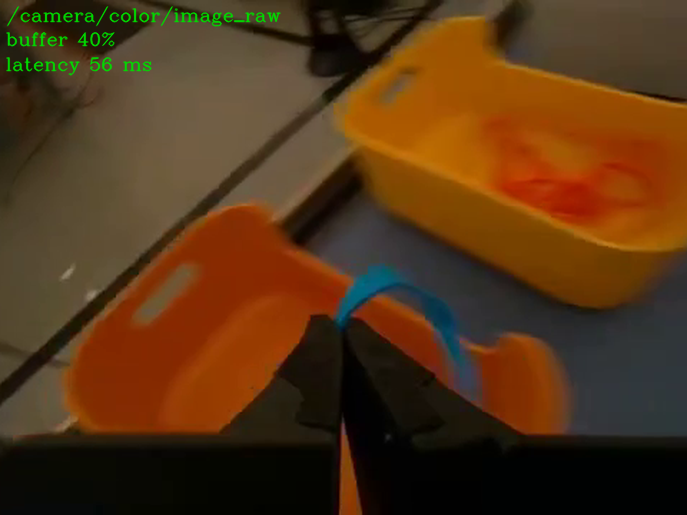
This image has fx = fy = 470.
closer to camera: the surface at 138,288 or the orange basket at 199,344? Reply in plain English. The surface at 138,288 is closer.
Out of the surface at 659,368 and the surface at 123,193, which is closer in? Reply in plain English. Should be the surface at 659,368.
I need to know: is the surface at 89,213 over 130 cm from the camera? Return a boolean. True
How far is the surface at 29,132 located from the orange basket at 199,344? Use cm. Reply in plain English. 264.1 cm or so.
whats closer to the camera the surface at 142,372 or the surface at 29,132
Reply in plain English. The surface at 142,372 is nearer the lens.
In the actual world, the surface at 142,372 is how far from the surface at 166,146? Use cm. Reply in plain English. Somewhere around 189.3 cm.
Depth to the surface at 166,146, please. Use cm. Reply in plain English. Approximately 195.3 cm.
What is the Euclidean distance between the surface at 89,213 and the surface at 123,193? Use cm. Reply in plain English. roughly 16.0 cm
